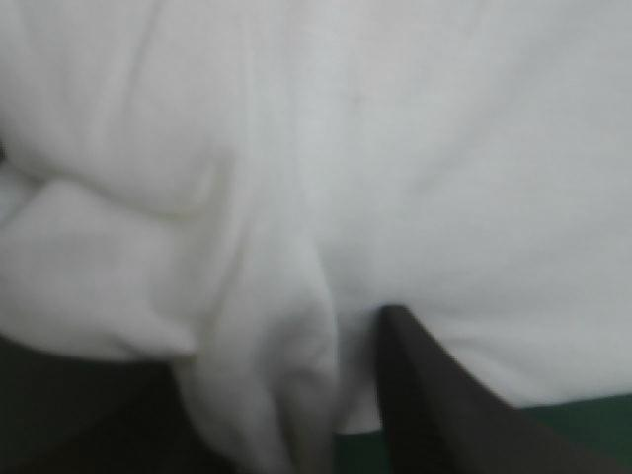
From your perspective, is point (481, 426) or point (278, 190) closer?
point (481, 426)

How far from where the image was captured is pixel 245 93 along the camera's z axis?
9.2 cm

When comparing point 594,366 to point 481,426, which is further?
point 594,366

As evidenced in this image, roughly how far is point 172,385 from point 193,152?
0.139ft

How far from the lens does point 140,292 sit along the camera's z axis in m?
0.099

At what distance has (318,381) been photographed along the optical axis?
0.350 feet

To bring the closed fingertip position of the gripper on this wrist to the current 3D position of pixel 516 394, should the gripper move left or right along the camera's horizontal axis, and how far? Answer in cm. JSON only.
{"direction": "right", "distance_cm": 5.0}

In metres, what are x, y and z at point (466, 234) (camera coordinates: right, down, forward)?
(0.033, 0.005, 0.105)

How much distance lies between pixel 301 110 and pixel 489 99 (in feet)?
0.122

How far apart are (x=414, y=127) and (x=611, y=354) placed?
0.076 metres

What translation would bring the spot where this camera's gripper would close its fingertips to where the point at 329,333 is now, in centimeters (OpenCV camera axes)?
(0.2, -0.6, -1.5)

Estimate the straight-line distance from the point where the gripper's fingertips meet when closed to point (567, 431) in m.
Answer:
0.068

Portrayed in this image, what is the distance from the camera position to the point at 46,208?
94 mm

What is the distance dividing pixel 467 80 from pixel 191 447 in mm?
80

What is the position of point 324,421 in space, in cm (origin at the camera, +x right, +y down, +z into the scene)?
(0.3, 4.7, 11.0)

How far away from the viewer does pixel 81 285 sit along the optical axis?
0.102 m

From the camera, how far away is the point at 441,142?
0.099 m

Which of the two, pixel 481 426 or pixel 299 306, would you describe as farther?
pixel 299 306

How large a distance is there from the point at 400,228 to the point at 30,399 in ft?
0.310

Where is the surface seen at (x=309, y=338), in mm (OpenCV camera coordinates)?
(-1, 27, 103)

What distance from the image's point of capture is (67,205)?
94mm

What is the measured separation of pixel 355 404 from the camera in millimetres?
116

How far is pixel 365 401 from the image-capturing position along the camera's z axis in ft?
0.380

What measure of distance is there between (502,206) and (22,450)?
12.4 cm
